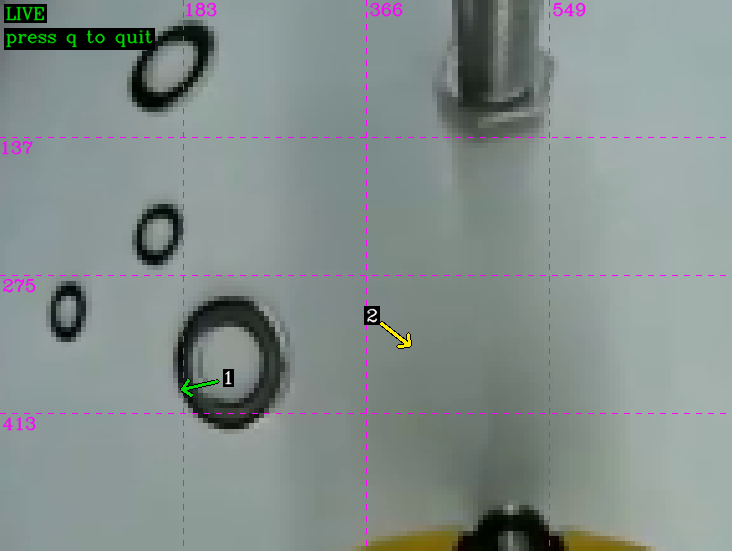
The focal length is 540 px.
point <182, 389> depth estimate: 0.149 meters.
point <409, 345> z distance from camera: 0.137 meters.
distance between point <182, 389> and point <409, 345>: 0.068 meters.
